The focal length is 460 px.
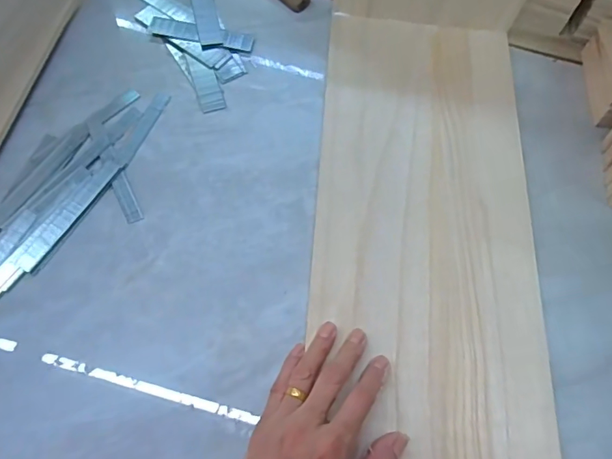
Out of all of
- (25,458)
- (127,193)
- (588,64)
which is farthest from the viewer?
(588,64)

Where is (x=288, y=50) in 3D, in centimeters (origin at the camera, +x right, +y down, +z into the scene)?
(-1.9, -19.1, 50.1)

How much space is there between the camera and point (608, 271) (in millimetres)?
411

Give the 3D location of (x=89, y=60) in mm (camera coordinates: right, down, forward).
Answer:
(-220, -171, 477)

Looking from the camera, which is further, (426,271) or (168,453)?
(426,271)

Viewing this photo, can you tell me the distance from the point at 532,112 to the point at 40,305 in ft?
1.676

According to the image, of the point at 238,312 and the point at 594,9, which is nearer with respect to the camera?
the point at 238,312

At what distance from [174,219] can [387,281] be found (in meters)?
0.193

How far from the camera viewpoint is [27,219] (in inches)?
15.54

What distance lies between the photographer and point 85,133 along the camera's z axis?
0.439 m

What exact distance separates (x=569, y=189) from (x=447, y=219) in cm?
13.7

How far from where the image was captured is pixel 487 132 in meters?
0.455

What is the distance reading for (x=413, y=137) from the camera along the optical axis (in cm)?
45.3

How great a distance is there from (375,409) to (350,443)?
47 mm

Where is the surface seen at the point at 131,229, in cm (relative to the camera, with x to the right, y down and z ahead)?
(-15.0, 0.0, 40.1)

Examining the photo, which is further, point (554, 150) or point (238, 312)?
point (554, 150)

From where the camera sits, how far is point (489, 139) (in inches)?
17.78

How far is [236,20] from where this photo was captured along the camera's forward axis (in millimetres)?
512

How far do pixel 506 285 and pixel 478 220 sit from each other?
0.063 metres

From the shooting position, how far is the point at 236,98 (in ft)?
1.534

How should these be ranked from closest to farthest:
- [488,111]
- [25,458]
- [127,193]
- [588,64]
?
[25,458] → [127,193] → [488,111] → [588,64]

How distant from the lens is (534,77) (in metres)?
0.516

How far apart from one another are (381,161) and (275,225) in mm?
119
